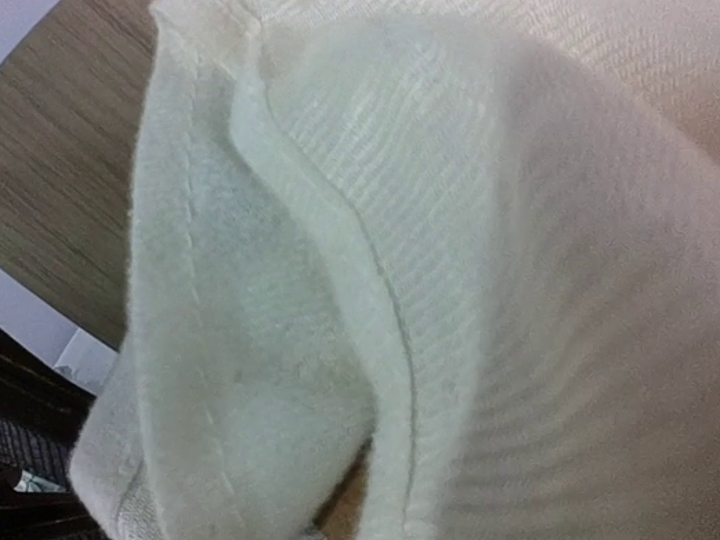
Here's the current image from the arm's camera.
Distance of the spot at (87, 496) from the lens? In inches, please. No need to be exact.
about 2 in

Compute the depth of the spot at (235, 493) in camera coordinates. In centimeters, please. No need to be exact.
about 5 cm

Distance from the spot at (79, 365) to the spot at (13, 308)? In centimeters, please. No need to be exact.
about 12 cm

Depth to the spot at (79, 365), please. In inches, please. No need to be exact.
about 15 in

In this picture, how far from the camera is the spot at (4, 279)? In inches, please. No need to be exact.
about 15 in

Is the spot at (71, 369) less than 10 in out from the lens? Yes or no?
no

